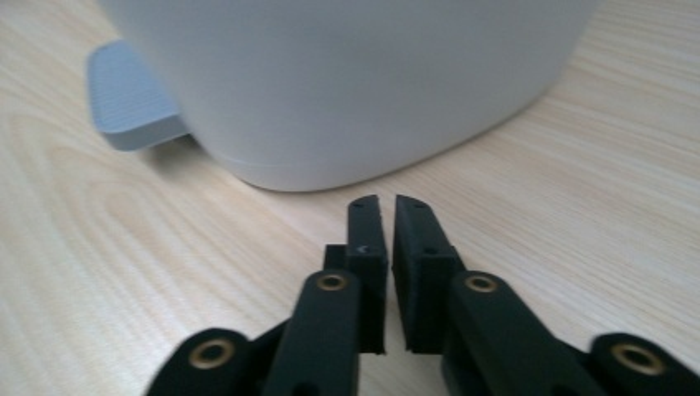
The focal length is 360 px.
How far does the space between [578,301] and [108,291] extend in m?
0.158

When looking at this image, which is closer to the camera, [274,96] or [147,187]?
[274,96]

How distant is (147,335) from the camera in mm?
117

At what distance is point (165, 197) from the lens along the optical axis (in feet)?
0.488

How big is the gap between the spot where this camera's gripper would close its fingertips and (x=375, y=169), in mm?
28

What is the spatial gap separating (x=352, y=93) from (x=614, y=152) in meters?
0.110

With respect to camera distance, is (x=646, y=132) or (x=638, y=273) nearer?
(x=638, y=273)

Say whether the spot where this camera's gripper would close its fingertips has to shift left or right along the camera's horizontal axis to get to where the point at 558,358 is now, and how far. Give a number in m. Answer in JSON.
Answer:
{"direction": "right", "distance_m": 0.020}

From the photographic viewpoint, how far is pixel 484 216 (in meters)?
0.129

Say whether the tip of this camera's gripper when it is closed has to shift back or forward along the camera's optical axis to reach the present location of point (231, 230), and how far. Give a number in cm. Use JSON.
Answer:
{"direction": "forward", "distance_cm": 2.5}

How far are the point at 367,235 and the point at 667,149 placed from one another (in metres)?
0.136

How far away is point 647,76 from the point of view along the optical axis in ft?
0.528

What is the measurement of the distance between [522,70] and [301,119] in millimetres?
86

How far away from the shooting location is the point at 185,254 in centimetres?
13.3

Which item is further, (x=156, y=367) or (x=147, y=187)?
(x=147, y=187)

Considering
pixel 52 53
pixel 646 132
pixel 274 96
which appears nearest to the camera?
pixel 274 96

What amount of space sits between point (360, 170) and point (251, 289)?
5.7 centimetres

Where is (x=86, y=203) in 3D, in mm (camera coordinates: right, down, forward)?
(-111, 3, 151)

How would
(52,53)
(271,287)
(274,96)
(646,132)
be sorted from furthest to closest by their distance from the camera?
1. (52,53)
2. (646,132)
3. (271,287)
4. (274,96)

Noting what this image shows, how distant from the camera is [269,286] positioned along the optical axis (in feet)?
0.403

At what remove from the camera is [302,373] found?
4.7cm

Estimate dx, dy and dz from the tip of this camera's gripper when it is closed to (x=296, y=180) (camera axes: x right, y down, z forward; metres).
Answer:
(-0.028, -0.013, 0.019)

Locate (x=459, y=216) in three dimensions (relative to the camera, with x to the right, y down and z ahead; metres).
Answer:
(0.040, 0.007, 0.130)

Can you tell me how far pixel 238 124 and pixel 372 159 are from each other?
47 mm

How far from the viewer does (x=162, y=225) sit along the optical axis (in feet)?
0.462

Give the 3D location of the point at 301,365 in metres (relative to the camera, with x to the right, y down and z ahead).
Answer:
(-0.007, 0.023, 0.049)

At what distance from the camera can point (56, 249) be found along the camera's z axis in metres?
0.139
